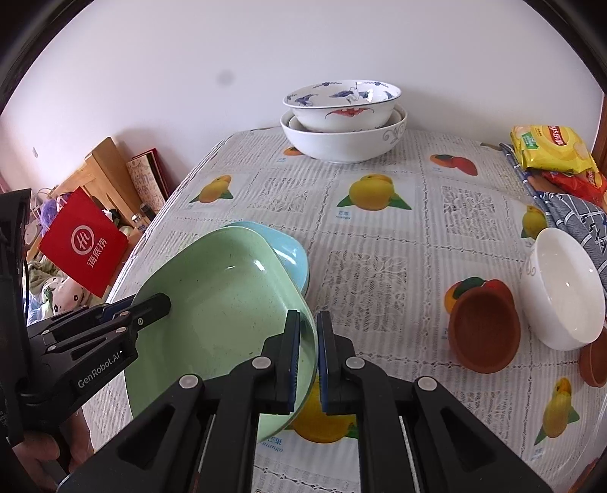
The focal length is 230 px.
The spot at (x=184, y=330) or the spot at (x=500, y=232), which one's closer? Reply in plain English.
I'd say the spot at (x=184, y=330).
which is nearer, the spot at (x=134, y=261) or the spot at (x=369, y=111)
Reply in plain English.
The spot at (x=369, y=111) is the nearer one.
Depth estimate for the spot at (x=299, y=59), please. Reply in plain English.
Looks like 330 mm.
